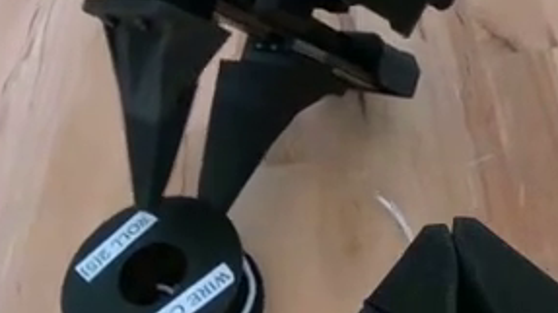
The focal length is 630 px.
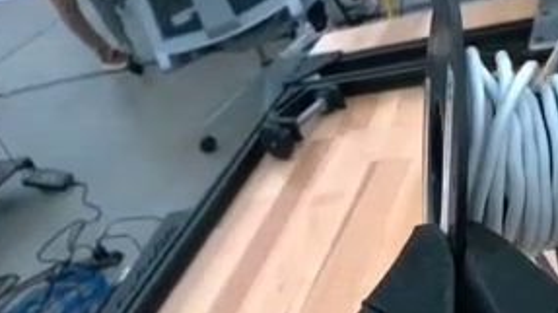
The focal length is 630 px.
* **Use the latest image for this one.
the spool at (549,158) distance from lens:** 4.5 inches
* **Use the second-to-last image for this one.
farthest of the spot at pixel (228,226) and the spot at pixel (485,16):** the spot at pixel (485,16)
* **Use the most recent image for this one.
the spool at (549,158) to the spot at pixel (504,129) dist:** 0.4 inches
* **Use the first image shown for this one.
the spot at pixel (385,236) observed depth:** 10.9 inches
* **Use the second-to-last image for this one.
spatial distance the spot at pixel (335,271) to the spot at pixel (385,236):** 1.1 inches
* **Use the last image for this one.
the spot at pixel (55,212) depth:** 107.5 inches
